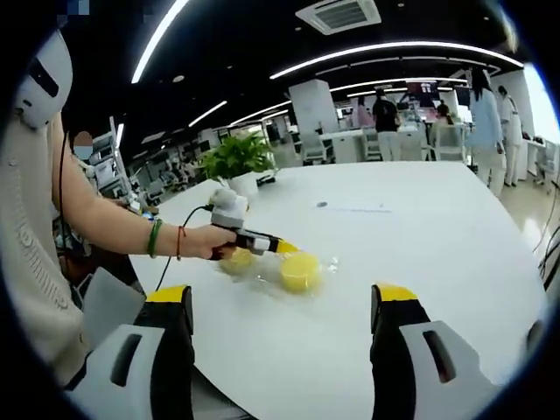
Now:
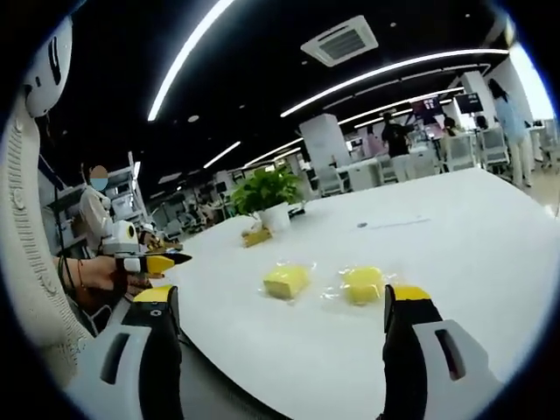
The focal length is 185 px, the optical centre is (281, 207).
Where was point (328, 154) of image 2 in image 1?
[315, 120]
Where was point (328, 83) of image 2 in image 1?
[322, 50]
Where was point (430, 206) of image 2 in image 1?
[398, 195]
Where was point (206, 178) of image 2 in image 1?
[191, 137]
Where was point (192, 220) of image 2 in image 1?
[175, 178]
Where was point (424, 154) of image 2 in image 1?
[413, 135]
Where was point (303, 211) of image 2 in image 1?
[273, 179]
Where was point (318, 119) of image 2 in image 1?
[309, 84]
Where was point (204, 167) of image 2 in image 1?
[189, 126]
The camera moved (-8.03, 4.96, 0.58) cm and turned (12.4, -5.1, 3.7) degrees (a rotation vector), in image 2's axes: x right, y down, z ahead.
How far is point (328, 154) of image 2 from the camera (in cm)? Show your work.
In image 1: (315, 120)
Lens distortion: too large to triangulate
Depth: about 530.9 cm
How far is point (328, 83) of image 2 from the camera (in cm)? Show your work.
In image 1: (322, 50)
Lens distortion: too large to triangulate
Depth: about 339.6 cm
